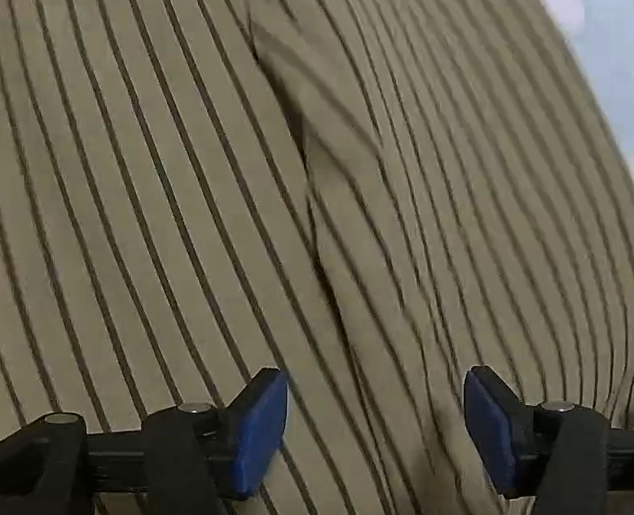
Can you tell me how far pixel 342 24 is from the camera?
0.707 feet

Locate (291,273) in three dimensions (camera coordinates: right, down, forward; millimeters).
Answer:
(-8, 5, 199)

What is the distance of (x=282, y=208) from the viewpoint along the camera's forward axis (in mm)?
204

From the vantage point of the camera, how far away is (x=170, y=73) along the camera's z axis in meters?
0.206

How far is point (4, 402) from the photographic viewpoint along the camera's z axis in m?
0.159

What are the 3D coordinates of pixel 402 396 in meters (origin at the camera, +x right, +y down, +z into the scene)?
(0.027, 0.045, 0.195)

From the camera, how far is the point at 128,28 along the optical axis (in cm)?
20.7

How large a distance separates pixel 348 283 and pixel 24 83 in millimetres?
131

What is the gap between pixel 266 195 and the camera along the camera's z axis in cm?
20.4

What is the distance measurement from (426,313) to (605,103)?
0.560 ft

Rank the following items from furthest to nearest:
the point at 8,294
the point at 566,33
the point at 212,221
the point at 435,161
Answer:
1. the point at 566,33
2. the point at 435,161
3. the point at 212,221
4. the point at 8,294

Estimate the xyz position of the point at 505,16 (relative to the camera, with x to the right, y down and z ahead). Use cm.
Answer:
(8.7, -11.4, 26.4)

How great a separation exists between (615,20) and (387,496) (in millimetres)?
298

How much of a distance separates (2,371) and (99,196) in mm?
62

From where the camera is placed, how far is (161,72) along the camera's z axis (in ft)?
0.675

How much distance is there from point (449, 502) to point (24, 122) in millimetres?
189

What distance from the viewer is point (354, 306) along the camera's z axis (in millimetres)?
197

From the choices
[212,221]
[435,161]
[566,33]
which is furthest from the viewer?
[566,33]

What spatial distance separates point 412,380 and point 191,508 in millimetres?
131

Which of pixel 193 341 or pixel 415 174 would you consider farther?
pixel 415 174

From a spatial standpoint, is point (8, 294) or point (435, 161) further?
point (435, 161)

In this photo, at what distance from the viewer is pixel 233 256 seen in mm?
195
